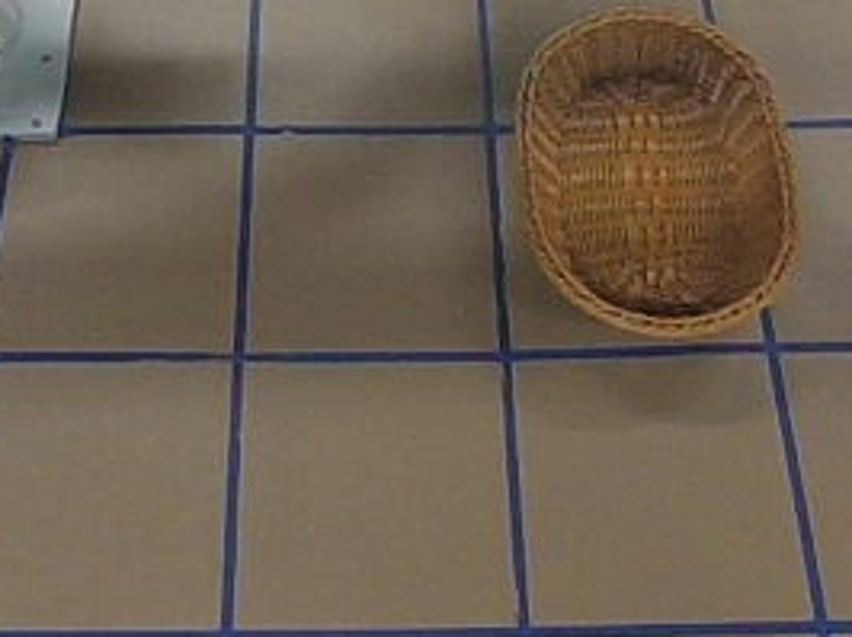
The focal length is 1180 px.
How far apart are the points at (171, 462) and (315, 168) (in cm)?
31.5
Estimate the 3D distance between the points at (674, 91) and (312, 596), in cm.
59.8
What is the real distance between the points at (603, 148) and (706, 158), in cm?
9.8
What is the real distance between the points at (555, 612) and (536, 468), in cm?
11.8
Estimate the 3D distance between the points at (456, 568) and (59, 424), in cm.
36.3
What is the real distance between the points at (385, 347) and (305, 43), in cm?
34.7
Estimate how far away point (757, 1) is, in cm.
125.7
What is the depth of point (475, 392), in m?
1.044
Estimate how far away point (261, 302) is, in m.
1.089
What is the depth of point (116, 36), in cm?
123.8
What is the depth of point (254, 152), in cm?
116.9
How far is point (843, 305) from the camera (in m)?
1.084
